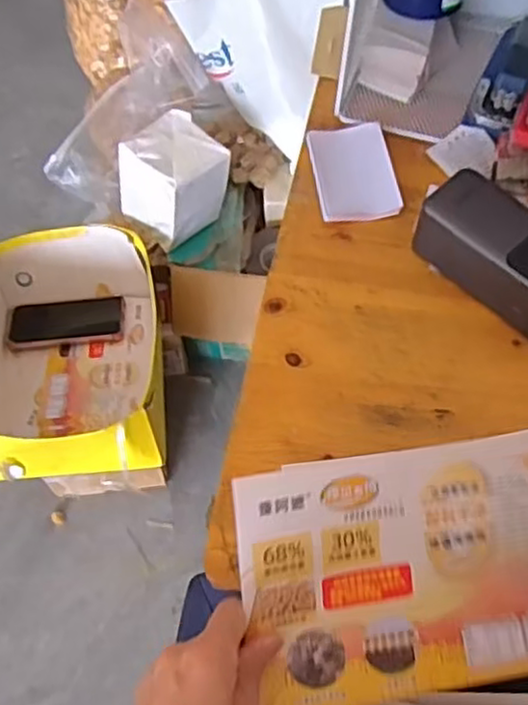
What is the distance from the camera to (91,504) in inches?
38.17

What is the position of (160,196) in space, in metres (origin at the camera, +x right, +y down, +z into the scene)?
(-0.125, -0.177, 0.864)

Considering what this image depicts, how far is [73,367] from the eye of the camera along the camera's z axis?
91.3cm

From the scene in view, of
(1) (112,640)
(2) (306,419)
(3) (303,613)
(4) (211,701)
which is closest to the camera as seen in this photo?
(4) (211,701)

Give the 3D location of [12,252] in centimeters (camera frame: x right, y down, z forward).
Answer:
(-33.3, -12.3, 93.5)

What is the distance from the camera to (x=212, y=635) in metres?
0.34

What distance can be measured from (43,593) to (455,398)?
2.221ft

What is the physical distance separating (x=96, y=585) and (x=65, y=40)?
994 mm

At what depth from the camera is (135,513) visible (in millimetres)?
964

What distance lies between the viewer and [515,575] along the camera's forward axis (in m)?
0.40

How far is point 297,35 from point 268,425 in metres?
0.56

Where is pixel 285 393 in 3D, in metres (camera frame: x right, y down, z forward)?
(0.015, 0.033, 0.495)

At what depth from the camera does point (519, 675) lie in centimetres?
38.5

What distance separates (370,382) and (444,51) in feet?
1.10

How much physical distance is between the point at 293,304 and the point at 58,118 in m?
0.96

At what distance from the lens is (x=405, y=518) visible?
0.39 m

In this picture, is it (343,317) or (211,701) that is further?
(343,317)

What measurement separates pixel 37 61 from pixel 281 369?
1092 millimetres

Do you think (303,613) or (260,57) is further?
(260,57)

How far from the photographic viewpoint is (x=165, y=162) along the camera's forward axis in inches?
33.53

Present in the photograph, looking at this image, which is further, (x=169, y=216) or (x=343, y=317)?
(x=169, y=216)

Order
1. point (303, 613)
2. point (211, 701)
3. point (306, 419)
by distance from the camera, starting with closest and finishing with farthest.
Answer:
1. point (211, 701)
2. point (303, 613)
3. point (306, 419)

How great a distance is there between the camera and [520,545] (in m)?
0.40
